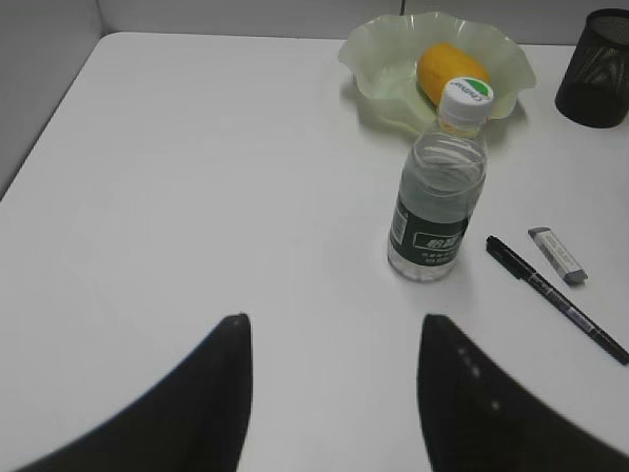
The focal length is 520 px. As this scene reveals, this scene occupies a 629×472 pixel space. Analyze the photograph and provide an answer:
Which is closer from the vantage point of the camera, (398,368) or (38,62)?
(398,368)

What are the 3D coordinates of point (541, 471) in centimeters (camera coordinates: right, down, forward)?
(2.7, 2.8, 6.4)

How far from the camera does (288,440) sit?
33.5 centimetres

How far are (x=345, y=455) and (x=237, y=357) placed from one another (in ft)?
0.84

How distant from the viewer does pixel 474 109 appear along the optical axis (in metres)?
0.31

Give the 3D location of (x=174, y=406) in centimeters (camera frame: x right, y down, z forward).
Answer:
(-2.1, 2.6, 8.1)

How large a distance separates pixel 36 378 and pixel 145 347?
0.07 m

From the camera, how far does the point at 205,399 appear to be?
8.4 cm

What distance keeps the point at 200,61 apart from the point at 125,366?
0.40 m

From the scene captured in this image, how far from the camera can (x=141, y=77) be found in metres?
0.61

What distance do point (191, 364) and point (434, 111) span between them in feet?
1.72

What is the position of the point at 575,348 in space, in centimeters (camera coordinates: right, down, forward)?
(19.0, 8.1, 38.1)

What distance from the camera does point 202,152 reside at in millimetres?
518

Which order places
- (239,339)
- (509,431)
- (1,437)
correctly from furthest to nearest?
1. (1,437)
2. (239,339)
3. (509,431)

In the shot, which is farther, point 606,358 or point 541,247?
point 541,247

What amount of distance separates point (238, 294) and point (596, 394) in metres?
0.26

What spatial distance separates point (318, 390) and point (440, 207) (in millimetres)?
150

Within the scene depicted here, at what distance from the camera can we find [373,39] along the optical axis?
23.54 inches

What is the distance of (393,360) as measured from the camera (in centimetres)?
37.2

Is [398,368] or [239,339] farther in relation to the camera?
[398,368]

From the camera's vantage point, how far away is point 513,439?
72 mm

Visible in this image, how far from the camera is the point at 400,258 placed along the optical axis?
1.327 ft

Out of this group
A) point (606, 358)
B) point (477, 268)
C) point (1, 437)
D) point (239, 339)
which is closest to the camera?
point (239, 339)
